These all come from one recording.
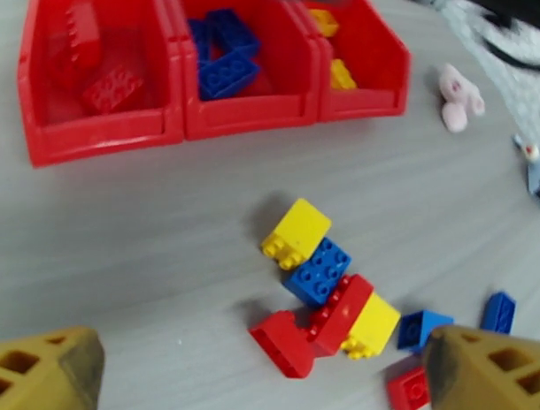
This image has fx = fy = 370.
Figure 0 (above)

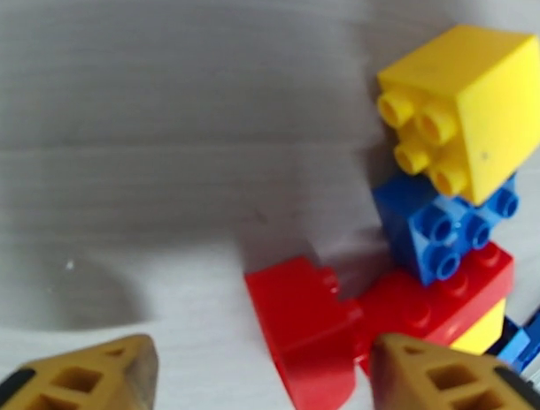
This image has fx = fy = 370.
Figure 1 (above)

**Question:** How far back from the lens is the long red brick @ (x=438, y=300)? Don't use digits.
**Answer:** Eleven centimetres

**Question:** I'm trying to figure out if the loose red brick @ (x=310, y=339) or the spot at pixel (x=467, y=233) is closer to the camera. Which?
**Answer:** The loose red brick @ (x=310, y=339)

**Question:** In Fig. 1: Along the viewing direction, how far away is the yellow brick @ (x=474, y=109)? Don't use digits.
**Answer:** Seven centimetres

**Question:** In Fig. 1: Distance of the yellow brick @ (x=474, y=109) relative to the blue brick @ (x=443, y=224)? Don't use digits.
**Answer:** Four centimetres

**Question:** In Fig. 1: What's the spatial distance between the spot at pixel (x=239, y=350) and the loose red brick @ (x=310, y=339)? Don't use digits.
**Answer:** Five centimetres

